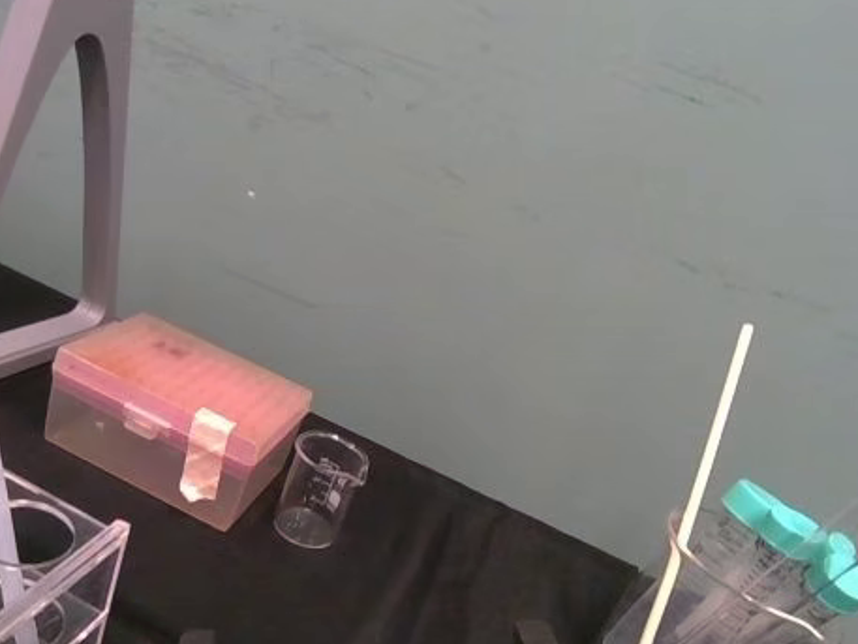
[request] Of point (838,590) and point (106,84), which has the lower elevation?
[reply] point (838,590)
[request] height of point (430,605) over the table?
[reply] roughly 0.000 m
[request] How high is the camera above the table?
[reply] roughly 0.237 m
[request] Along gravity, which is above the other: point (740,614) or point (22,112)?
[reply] point (22,112)
